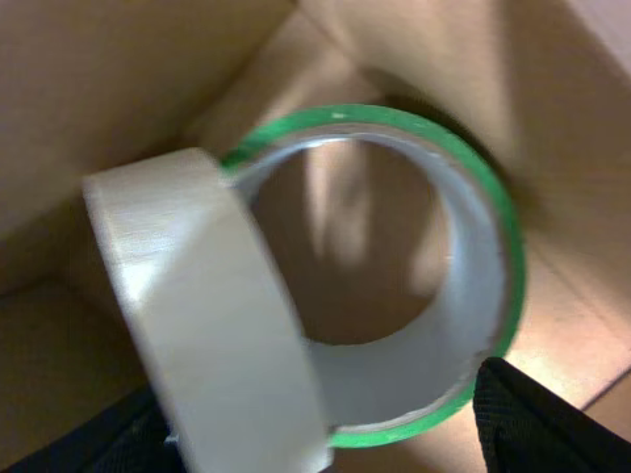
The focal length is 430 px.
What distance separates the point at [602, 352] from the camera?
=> Approximately 16.1 cm.
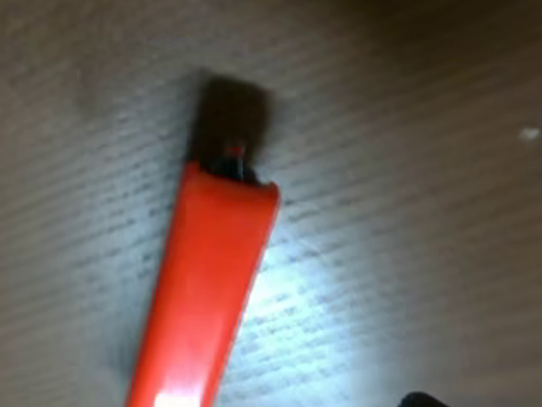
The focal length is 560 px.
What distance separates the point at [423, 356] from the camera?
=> Approximately 17.5 cm.
